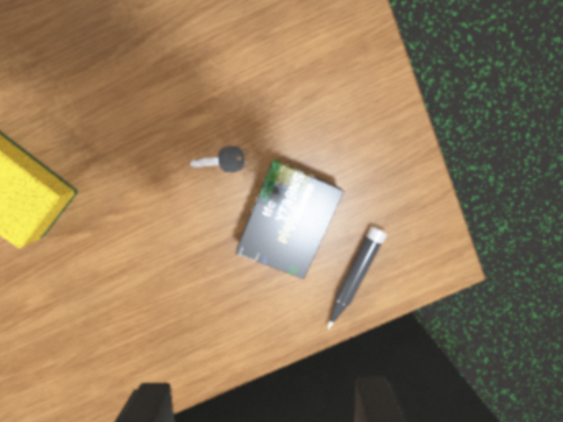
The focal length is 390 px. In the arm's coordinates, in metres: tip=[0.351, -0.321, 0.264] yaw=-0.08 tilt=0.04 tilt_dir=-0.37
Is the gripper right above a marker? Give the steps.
Marker: pixel (357, 271)
Spot straight below the gripper: (266, 243)
Error right in the picture ≈ 0.087 m
Error up in the picture ≈ -0.038 m
Picture right, in the arm's axes = (cos(yaw), sin(yaw)) = (cos(-0.08), sin(-0.08)) = (0.997, -0.080)
Picture up, in the arm's axes = (-sin(yaw), cos(yaw)) = (0.080, 0.997)
Move = error right × picture right + error up × picture up = 0.087 × (0.997, -0.080) + (-0.038) × (0.080, 0.997) = (0.084, -0.045) m
New position = tip + move = (0.351, -0.321) + (0.084, -0.045) = (0.435, -0.366) m
Length of the move = √(0.084² + (-0.045)²) = 0.095 m
Lined up (within 0.02 m)? 0.095 ≥ 0.02, so no
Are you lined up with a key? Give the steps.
Key: pixel (225, 160)
Spot straight below the gripper: (266, 243)
Error right in the picture ≈ -0.036 m
Error up in the picture ≈ 0.072 m
Picture right, in the arm's axes = (cos(yaw), sin(yaw)) = (cos(-0.08), sin(-0.08)) = (0.997, -0.080)
Picture up, in the arm's axes = (-sin(yaw), cos(yaw)) = (0.080, 0.997)
Move = error right × picture right + error up × picture up = -0.036 × (0.997, -0.080) + 0.072 × (0.080, 0.997) = (-0.030, 0.075) m
New position = tip + move = (0.351, -0.321) + (-0.030, 0.075) = (0.321, -0.246) m
Length of the move = √((-0.030)² + 0.075²) = 0.081 m
Lined up (within 0.02 m)? 0.081 ≥ 0.02, so no
